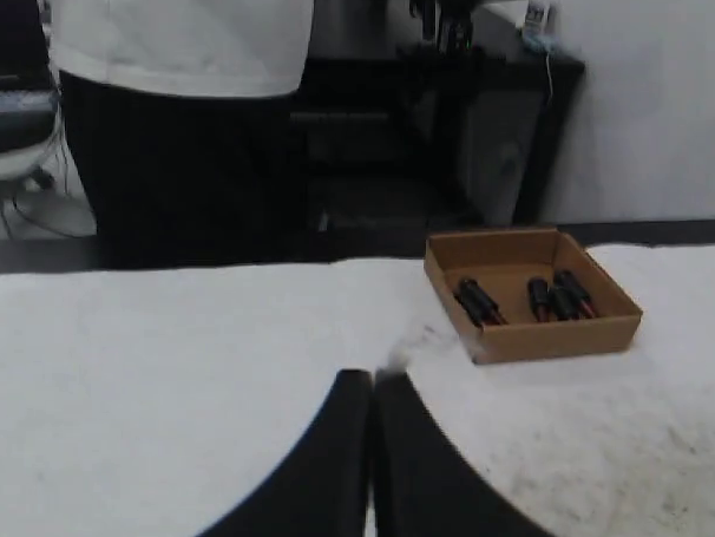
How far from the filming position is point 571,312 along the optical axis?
519mm

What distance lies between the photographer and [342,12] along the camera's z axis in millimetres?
1338

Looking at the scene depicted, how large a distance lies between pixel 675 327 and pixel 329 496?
0.55 meters

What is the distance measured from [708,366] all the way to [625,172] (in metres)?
0.88

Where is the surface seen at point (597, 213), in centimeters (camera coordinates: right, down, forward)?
(57.9, -13.4, 139.8)

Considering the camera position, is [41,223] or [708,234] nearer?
[708,234]

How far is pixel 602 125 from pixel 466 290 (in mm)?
979

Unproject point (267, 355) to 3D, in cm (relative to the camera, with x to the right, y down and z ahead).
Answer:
(-7.3, 7.0, 47.6)

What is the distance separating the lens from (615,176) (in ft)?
4.30

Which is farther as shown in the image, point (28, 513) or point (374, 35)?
point (374, 35)

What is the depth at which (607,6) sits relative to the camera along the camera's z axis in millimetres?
1253

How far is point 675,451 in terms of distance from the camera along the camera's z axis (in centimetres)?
42.8

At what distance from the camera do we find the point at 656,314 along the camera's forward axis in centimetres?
55.4

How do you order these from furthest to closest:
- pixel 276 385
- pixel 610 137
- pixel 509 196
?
pixel 509 196 > pixel 610 137 > pixel 276 385

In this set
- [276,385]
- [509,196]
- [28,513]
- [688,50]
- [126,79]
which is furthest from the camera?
[509,196]

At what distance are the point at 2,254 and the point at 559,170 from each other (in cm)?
132.0

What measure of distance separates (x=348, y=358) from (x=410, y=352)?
5.2 centimetres

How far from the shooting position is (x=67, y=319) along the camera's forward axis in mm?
495

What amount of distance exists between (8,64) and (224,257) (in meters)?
1.35

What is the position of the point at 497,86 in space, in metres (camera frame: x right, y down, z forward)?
(0.309, -0.402, 1.269)

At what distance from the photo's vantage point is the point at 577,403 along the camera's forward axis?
45.8 centimetres

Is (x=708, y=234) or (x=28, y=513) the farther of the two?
(x=708, y=234)

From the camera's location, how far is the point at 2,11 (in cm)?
147.4
